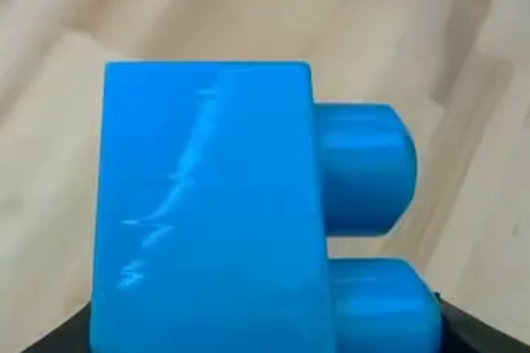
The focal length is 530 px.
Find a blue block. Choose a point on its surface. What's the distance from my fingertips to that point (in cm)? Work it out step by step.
Where the fingertips would meet: at (273, 317), depth ≈ 11.0 cm
Blue block: at (221, 285), depth ≈ 8.2 cm
Ahead = object depth − fingertip depth = 8.2 − 11.0 = -2.8 cm
Right of the fingertips ≈ -1.1 cm
Down from the fingertips ≈ -1.0 cm
Straight-line distance = √(ahead² + right² + down²) = √((-2.8)² + (-1.1)² + (-1.0)²) = 3.2 cm
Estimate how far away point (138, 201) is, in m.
0.087
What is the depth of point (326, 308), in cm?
8.2
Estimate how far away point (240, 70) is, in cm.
9.6
